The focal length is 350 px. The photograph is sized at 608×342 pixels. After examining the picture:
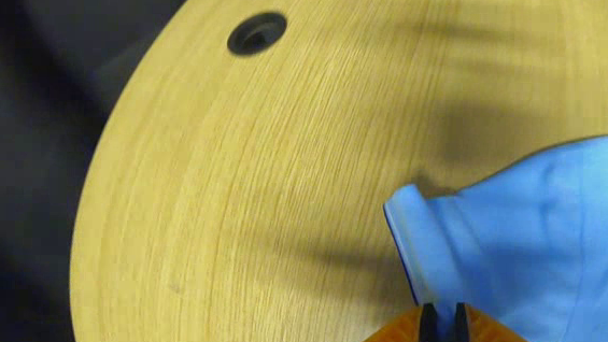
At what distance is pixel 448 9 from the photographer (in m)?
0.233

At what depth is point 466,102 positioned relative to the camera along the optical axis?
19.8cm

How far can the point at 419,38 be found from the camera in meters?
0.231

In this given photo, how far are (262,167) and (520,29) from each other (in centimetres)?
22.4

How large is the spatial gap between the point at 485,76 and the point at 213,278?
9.54 inches

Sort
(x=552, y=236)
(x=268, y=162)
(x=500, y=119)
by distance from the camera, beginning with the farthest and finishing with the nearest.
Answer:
(x=268, y=162), (x=500, y=119), (x=552, y=236)

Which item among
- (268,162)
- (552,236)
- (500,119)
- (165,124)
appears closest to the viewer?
(552,236)

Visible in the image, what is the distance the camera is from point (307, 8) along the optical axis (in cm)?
29.1

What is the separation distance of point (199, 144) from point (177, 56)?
142 millimetres

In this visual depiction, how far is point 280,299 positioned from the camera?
19.8 centimetres

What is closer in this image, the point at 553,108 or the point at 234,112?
the point at 553,108

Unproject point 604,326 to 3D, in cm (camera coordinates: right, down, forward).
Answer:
(14.7, 10.0, 11.3)

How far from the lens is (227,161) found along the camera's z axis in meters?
0.255

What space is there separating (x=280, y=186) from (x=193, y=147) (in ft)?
0.319

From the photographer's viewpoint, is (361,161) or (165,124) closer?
(361,161)

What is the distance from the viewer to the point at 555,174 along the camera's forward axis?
0.148 meters

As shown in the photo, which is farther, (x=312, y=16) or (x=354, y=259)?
(x=312, y=16)

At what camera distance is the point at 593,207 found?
135 mm

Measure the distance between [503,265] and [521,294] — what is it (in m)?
0.020

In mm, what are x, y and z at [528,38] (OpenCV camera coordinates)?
(157, -117, 197)

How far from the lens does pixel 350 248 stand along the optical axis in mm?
193

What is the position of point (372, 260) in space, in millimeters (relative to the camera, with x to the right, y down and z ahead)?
(36, 57, 185)

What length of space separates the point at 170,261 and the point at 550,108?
0.299 m
